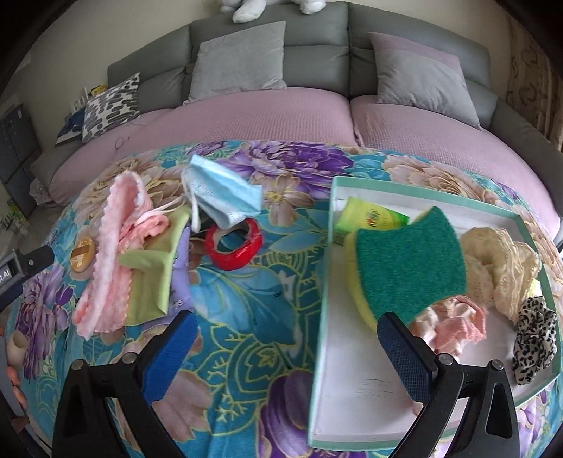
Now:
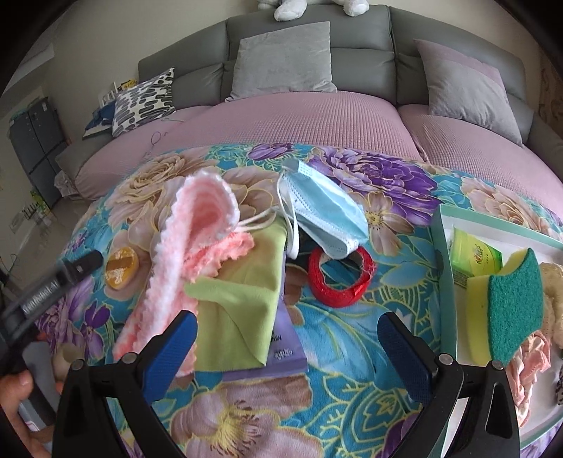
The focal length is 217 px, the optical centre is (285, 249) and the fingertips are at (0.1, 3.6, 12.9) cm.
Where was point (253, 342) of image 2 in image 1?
[157, 296]
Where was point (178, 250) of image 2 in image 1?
[114, 231]
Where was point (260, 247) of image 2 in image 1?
[171, 225]
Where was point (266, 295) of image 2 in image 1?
[163, 256]
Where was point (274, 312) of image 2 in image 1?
[170, 270]
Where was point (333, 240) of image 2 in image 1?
[221, 214]
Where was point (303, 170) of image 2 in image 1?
[195, 162]
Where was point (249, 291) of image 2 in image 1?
[155, 255]
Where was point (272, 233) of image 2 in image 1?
[179, 213]
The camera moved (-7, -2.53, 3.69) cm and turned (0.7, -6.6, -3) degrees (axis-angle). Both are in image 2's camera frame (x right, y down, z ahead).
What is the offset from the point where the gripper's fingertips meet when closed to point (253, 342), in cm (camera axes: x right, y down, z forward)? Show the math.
Same point in image 1: (157, 296)
Lens distortion: too large to triangulate
Estimated depth ≈ 13.1 cm
Right of the camera ≈ -2.1 cm
Down from the camera ≈ 6.1 cm
From the fingertips = (right, down, depth) - fingertips = (-2.1, 6.1, 13.1) - (0.1, 3.6, 12.9) = (-2.2, 2.5, 0.2) cm
Between the fingers? no
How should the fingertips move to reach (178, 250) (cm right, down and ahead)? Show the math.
Same point in image 1: (114, 231)
Lens distortion: too large to triangulate
Estimated depth ≈ 14.8 cm
Right of the camera ≈ -7.9 cm
Down from the camera ≈ 0.1 cm
From the fingertips = (right, down, depth) - fingertips = (-7.9, 0.1, 14.8) - (0.1, 3.6, 12.9) = (-8.0, -3.5, 1.9) cm
Between the fingers? no
